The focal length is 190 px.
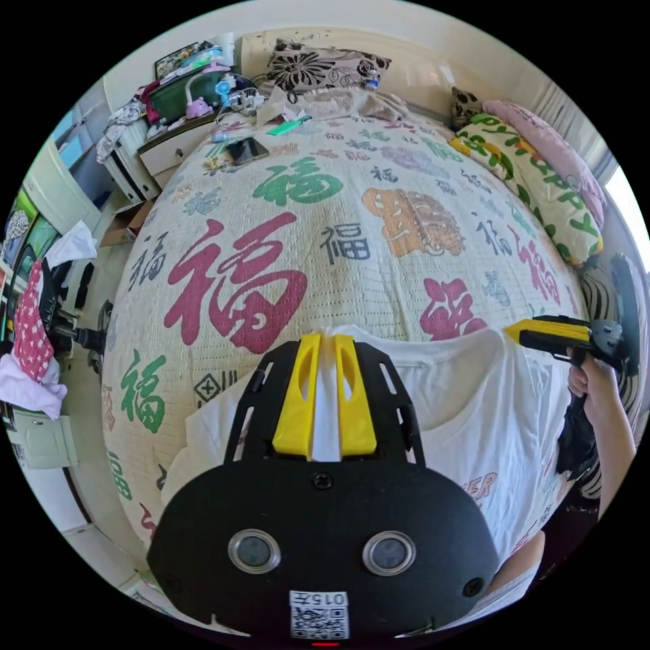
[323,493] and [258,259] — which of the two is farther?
[258,259]

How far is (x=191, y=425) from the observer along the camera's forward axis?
0.175 metres

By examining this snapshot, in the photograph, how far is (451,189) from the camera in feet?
1.098

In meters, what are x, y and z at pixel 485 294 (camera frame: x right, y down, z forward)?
(0.264, -0.064, 0.251)

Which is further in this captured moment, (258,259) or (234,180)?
(234,180)

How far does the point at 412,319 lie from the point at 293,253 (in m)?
0.183

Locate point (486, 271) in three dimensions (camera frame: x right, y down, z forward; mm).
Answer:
(290, -112, 265)

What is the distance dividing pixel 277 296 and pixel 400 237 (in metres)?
0.210

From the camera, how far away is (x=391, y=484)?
4.4cm

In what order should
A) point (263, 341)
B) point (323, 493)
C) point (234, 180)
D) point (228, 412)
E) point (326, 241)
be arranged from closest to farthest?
point (323, 493)
point (228, 412)
point (263, 341)
point (326, 241)
point (234, 180)

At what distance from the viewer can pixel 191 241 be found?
0.836 ft

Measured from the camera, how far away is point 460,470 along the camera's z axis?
0.578 feet

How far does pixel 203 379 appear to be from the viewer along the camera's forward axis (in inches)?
7.84

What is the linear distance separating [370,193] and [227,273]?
0.949 feet

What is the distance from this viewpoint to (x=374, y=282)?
9.22 inches

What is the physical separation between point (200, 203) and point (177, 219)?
57 mm

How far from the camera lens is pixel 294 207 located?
275mm

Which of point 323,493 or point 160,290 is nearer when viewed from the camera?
point 323,493

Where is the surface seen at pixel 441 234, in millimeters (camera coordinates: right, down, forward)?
(205, -175, 280)

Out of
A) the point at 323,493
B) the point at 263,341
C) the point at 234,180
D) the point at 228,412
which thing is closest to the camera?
the point at 323,493

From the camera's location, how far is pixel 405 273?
0.249 meters

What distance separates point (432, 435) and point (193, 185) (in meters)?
0.651

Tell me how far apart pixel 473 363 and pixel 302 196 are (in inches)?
14.98
